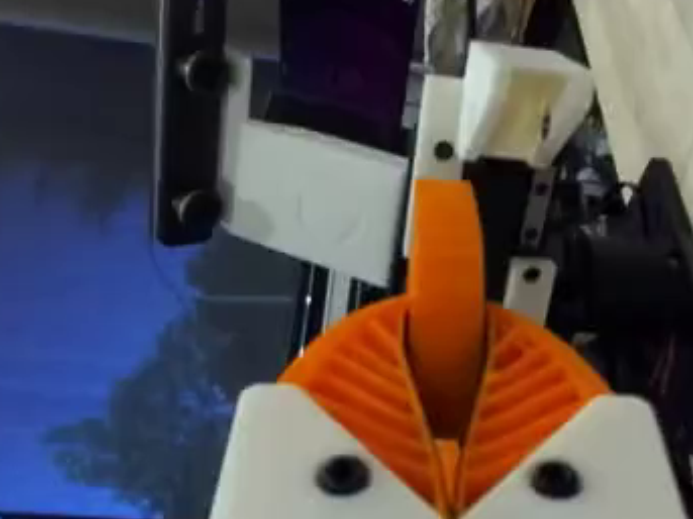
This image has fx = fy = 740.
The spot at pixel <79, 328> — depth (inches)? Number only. 89.1
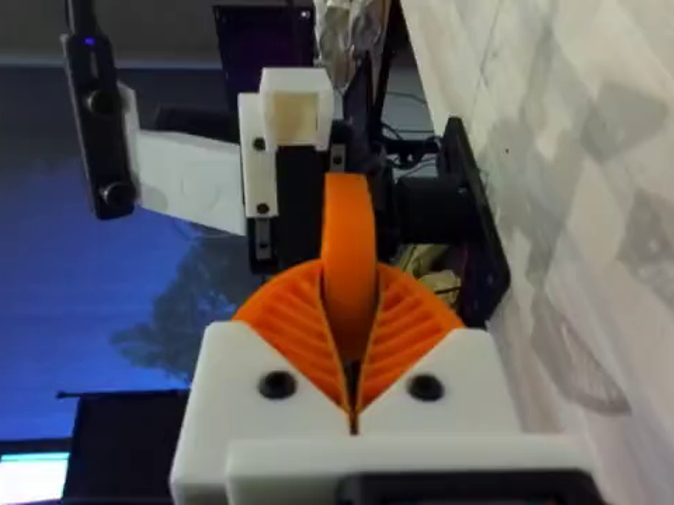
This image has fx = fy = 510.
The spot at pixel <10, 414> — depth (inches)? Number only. 75.7
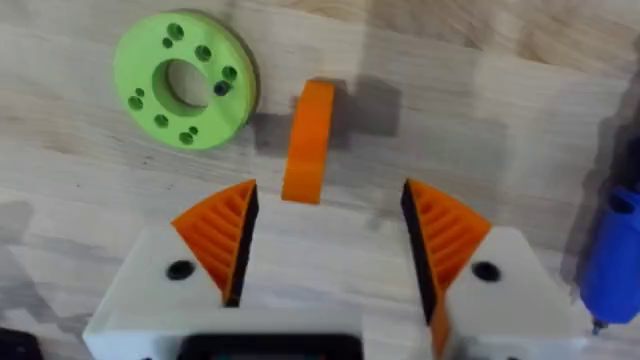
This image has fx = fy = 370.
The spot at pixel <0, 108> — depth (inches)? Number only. 10.7
